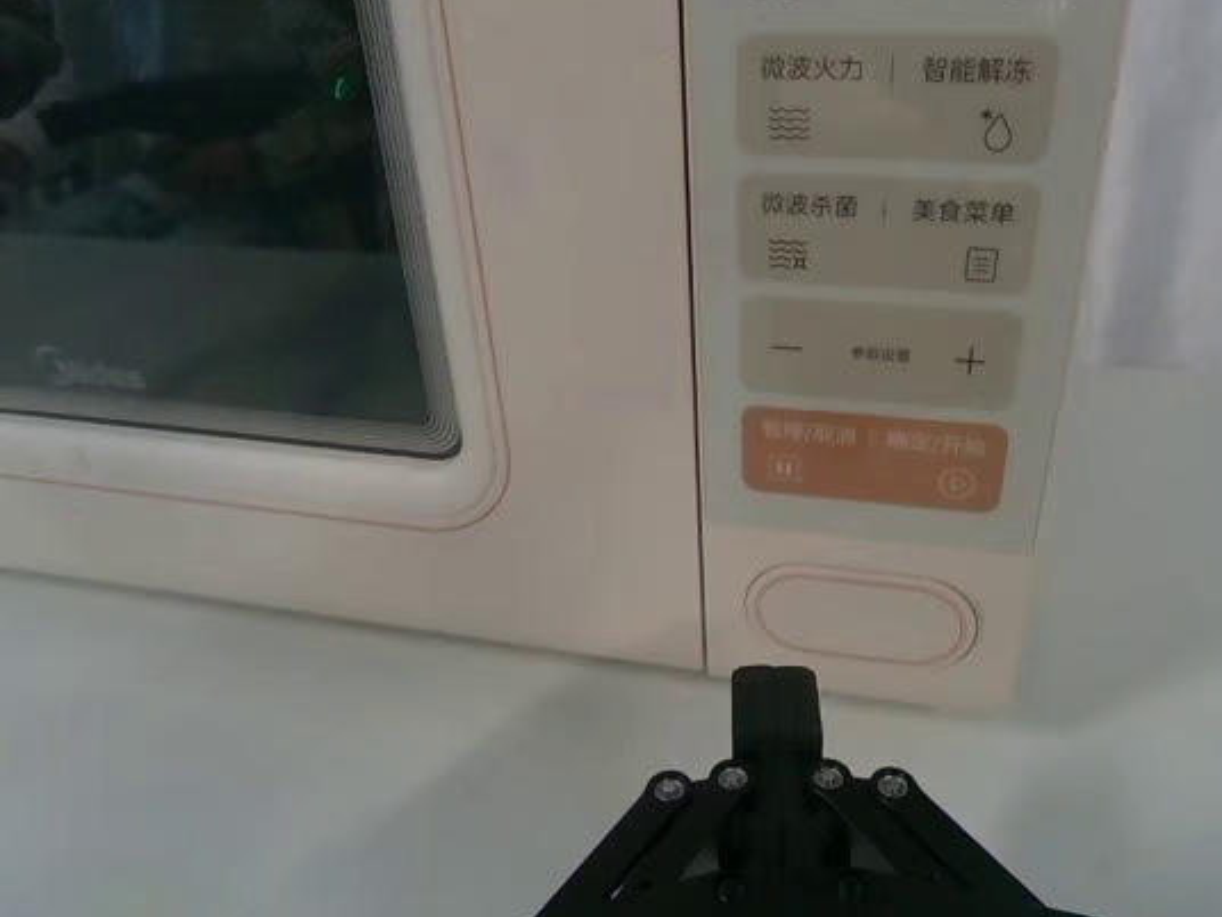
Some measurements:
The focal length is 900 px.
The wide oval button has a depth from the camera of 22.5 cm.
At its longest, the wide oval button measures roughly 5.8 cm.
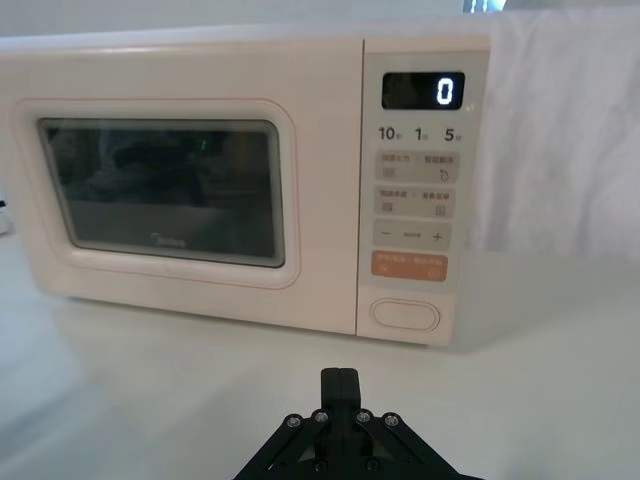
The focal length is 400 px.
The button has a depth from the camera of 32.8 cm.
At its longest, the button measures roughly 5.7 cm.
